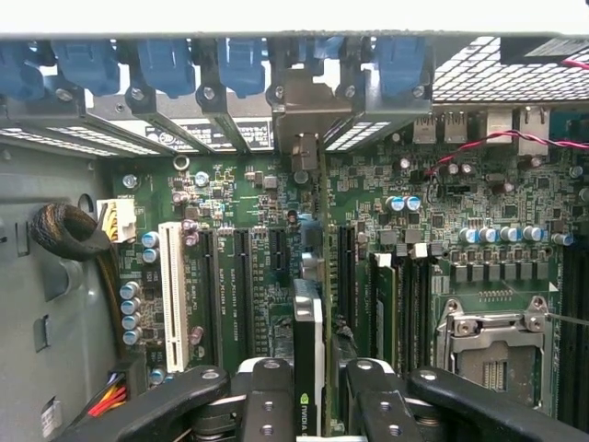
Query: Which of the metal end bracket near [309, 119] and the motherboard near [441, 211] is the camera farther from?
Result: motherboard
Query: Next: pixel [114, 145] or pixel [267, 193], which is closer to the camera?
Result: pixel [114, 145]
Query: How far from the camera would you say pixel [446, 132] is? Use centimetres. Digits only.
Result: 20.2
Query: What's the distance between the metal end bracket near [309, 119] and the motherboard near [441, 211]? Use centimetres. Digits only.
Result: 13.7
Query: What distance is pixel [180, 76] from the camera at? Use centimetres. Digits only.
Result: 9.3
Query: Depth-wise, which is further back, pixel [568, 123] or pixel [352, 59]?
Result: pixel [568, 123]
